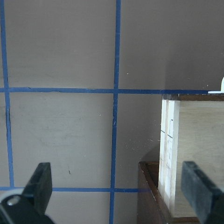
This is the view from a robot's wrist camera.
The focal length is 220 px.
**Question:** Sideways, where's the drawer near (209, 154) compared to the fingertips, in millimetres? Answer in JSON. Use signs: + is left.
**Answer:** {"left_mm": -170}

